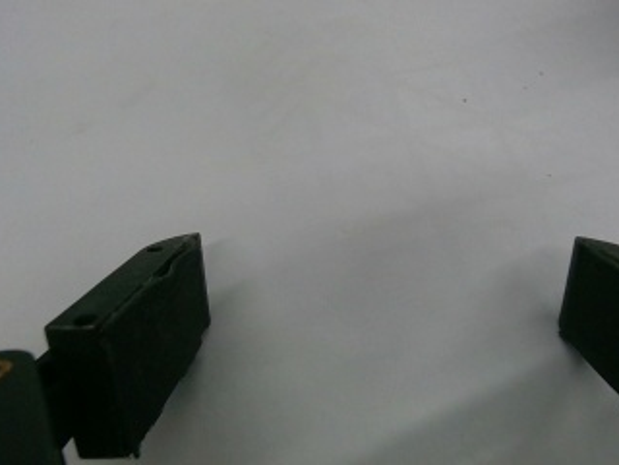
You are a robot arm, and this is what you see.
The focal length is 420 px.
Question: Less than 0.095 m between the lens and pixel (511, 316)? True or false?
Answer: False.

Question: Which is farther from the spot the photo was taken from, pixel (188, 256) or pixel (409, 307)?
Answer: Pixel (409, 307) is farther.

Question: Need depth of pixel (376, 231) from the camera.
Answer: Pixel (376, 231) sits about 0.15 m away.

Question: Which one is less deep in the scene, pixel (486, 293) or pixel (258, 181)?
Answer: Pixel (486, 293) is the nearer one.

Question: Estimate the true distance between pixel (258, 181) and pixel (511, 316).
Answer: approx 0.11 m

